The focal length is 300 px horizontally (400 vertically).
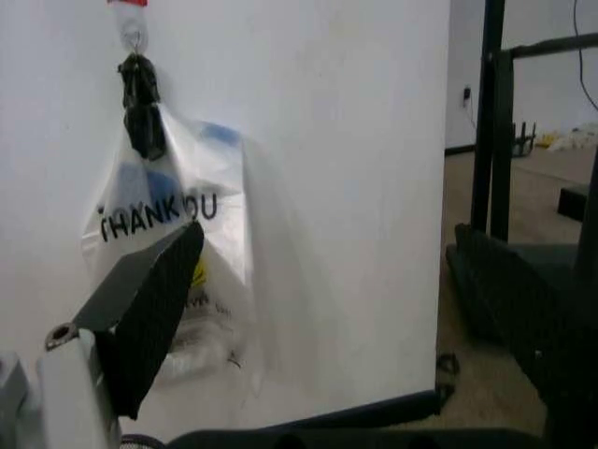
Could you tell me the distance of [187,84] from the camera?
1.579 ft

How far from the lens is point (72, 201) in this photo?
501 mm

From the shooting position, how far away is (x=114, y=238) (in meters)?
0.49

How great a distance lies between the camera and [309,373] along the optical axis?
2.059 feet

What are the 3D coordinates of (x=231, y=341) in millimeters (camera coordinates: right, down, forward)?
(-105, 142, 499)

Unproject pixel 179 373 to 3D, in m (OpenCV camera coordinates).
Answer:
(-0.225, 0.215, 0.589)

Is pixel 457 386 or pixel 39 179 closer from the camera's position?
pixel 39 179

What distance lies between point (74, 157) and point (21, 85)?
0.10m

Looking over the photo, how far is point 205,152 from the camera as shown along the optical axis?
0.48 metres

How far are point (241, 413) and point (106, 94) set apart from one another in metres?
0.51

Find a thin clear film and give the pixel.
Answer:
(228, 248)

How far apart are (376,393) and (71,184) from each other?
65.4cm

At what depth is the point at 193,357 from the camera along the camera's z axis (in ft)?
1.92

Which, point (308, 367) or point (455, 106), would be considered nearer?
point (308, 367)

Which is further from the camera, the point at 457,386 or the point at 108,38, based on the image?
the point at 457,386

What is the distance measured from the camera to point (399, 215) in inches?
22.49

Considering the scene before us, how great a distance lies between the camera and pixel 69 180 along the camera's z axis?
494 mm

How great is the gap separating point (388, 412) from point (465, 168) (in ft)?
6.91
